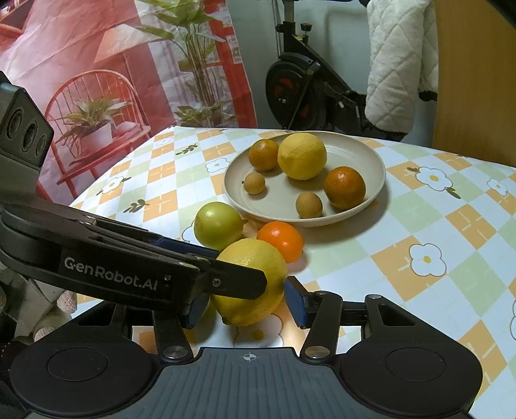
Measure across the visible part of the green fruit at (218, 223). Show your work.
Physical size: about 4.6 cm
Edges: (196, 238), (237, 212)
Size in the image = sqrt((237 - 196)^2 + (238 - 212)^2) = 49 px
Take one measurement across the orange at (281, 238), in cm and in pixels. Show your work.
Physical size: about 4.0 cm
Edges: (265, 225), (301, 253)
Size in the image = sqrt((301 - 265)^2 + (253 - 225)^2) = 46 px
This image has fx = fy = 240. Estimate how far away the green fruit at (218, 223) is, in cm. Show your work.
Distance from the camera = focal length * physical size / size in the image = 240 * 4.6 / 49 = 22.5 cm
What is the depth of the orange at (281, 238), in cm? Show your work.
Distance from the camera = focal length * physical size / size in the image = 240 * 4.0 / 46 = 20.9 cm
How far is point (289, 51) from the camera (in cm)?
96.3
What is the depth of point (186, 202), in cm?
32.1
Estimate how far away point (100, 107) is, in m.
0.727
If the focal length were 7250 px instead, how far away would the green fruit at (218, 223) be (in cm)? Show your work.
Distance from the camera = focal length * physical size / size in the image = 7250 * 4.6 / 49 = 680.6 cm
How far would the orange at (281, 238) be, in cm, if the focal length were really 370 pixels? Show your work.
Distance from the camera = focal length * physical size / size in the image = 370 * 4.0 / 46 = 32.2 cm
